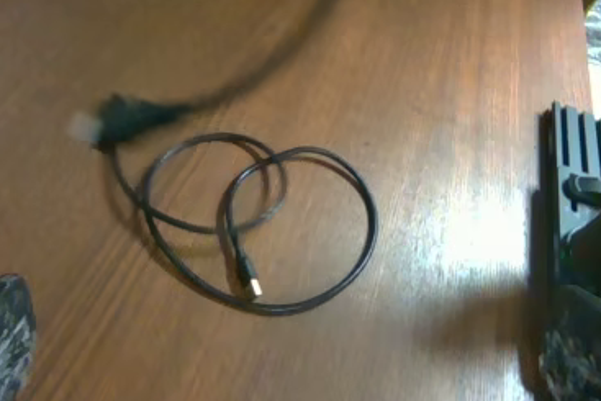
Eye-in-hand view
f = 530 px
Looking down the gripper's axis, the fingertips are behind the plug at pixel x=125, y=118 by 36.9 centimetres.
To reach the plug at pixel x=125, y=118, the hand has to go left.
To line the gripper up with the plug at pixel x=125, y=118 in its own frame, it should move 16.0 centimetres left and 14.0 centimetres down.
